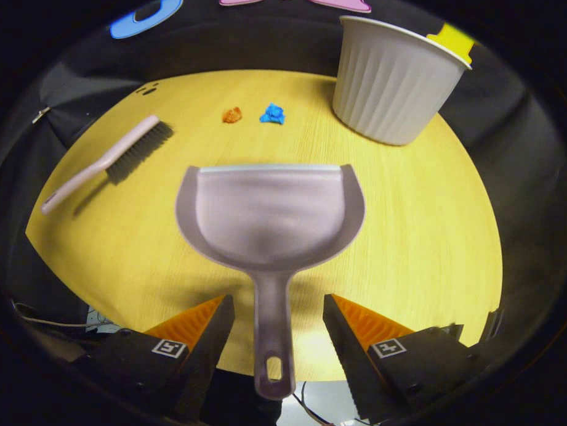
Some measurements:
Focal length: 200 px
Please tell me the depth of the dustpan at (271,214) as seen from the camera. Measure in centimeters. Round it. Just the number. 23
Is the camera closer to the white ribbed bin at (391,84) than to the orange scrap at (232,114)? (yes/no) Yes
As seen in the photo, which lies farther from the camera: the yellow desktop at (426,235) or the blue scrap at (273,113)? blue scrap
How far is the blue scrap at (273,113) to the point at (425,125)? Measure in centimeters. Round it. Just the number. 27
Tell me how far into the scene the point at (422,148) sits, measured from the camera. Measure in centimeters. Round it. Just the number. 31
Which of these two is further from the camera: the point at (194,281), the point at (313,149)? point at (313,149)
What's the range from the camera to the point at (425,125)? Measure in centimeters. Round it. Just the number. 24
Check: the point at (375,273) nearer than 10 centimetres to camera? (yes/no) No
